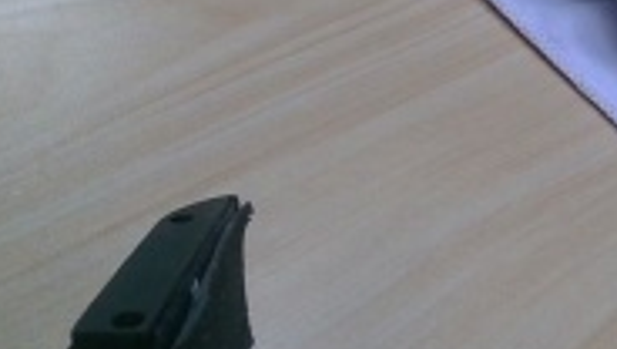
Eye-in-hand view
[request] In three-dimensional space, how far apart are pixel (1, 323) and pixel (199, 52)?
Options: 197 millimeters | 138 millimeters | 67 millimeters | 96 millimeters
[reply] 96 millimeters
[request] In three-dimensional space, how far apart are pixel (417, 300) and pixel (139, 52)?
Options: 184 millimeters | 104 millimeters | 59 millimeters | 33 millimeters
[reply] 104 millimeters
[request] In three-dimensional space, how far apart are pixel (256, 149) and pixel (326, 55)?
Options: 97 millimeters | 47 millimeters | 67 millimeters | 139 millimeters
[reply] 47 millimeters
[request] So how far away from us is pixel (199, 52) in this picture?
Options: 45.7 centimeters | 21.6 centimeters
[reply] 21.6 centimeters
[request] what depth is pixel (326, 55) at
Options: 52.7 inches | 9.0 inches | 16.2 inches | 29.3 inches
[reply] 9.0 inches
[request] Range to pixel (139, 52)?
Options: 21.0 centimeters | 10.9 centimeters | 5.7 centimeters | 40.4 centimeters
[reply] 21.0 centimeters
